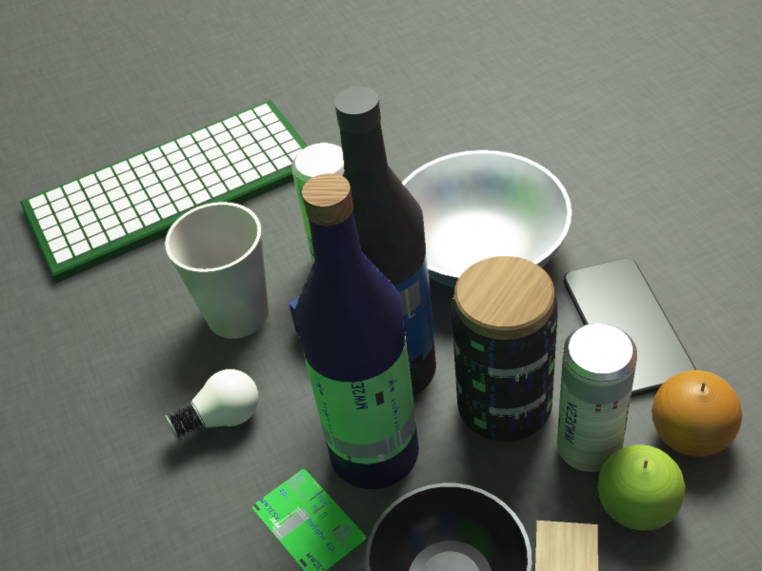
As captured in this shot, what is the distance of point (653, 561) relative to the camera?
754 mm

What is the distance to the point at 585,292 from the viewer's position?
0.92 meters

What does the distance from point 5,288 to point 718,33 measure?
0.85m

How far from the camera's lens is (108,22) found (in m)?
1.32

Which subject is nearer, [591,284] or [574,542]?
[574,542]

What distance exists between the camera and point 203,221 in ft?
2.99

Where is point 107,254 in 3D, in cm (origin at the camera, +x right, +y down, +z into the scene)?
(-27.9, -3.1, 101.4)

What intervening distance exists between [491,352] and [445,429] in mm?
133

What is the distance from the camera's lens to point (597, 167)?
104.5 centimetres

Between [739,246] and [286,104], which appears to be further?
[286,104]

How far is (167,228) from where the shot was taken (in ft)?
3.38

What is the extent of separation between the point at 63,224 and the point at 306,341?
0.46 meters

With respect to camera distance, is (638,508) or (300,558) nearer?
(638,508)

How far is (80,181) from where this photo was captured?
3.555 feet

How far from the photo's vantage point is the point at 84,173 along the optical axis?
3.668 ft

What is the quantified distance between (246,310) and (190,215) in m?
0.10

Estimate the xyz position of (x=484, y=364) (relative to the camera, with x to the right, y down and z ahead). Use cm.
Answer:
(7.8, 6.0, 75.7)

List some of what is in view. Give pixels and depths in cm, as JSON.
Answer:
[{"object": "bowl", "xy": [488, 210], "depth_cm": 100.7}, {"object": "bottle", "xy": [354, 346], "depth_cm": 67.8}]
